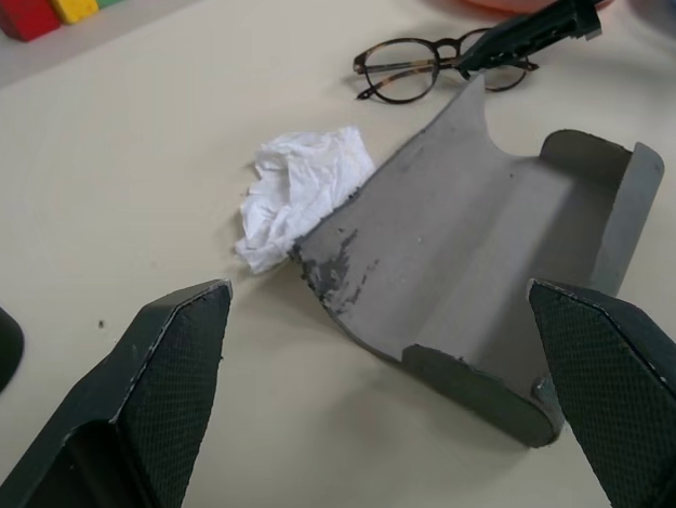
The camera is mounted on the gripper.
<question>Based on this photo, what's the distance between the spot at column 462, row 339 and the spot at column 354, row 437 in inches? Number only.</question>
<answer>2.3</answer>
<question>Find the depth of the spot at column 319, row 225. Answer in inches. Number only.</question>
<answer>6.5</answer>
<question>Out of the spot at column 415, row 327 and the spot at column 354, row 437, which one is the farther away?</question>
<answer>spot at column 415, row 327</answer>
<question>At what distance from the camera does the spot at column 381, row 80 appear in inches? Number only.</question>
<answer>12.4</answer>
